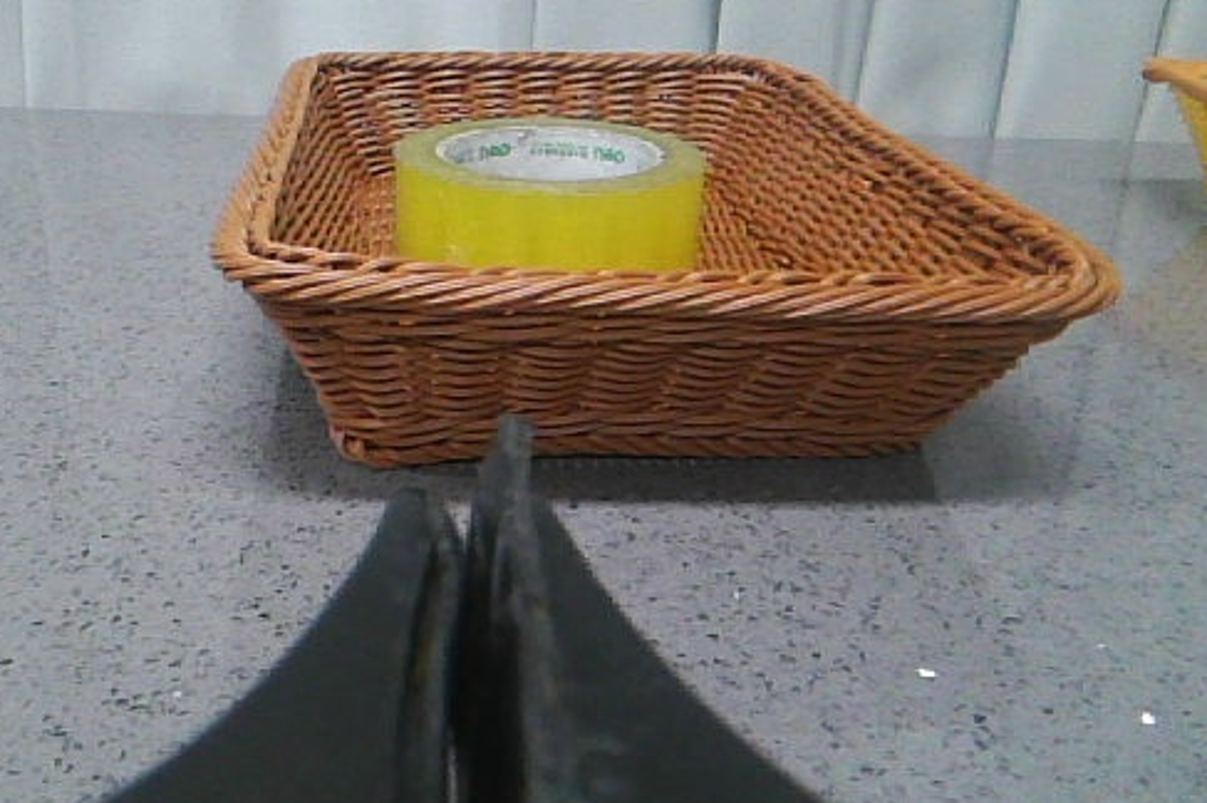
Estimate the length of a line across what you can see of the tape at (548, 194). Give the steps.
Actual span: about 10.4 cm
Opposite edges: (397, 195), (702, 195)
Apparent span = 702 - 397 = 305 px
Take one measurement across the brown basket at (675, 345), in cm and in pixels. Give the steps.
Actual span: about 23.7 cm
Opposite edges: (216, 260), (1109, 260)
Apparent span = 1109 - 216 = 893 px
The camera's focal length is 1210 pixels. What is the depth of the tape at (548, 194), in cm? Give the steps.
Distance = focal length * actual span / apparent span = 1210 * 10.4 / 305 = 41.3 cm
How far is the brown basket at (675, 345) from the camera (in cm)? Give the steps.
Distance = focal length * actual span / apparent span = 1210 * 23.7 / 893 = 32.1 cm
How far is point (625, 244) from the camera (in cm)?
39.2
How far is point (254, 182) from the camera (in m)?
0.374
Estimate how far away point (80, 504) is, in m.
0.321
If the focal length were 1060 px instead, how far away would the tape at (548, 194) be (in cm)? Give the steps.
Distance = focal length * actual span / apparent span = 1060 * 10.4 / 305 = 36.1 cm
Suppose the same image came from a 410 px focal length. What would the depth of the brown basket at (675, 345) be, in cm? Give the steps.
Distance = focal length * actual span / apparent span = 410 * 23.7 / 893 = 10.9 cm
